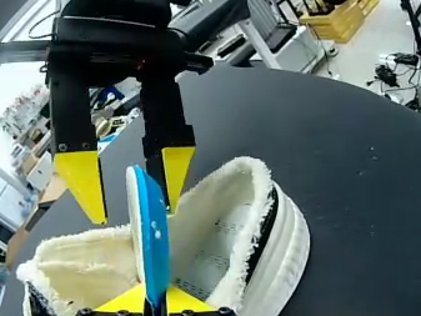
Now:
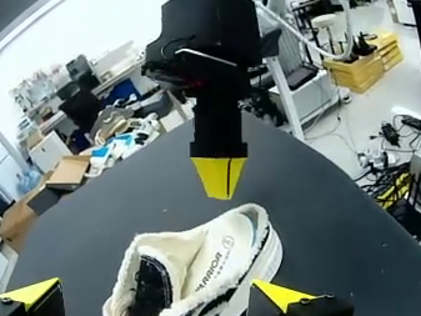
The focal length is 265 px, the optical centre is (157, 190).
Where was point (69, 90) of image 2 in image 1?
[52, 107]
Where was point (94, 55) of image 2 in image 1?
hidden
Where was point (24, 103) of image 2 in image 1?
[12, 130]
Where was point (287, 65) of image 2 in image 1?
[264, 29]
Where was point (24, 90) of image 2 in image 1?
[10, 118]
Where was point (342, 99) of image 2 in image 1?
[328, 52]
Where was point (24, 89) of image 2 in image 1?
[9, 116]
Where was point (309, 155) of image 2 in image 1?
[307, 82]
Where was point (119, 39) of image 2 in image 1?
hidden
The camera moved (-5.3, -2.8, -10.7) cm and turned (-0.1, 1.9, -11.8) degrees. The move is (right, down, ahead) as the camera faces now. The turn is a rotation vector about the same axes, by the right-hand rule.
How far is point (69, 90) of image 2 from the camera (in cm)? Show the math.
Match in image 1: (52, 107)
Lens distortion: too large to triangulate
Depth by eye ≈ 310.6 cm
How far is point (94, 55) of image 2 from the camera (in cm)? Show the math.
Match in image 1: hidden, so can't triangulate
Depth by eye ≈ 414.6 cm
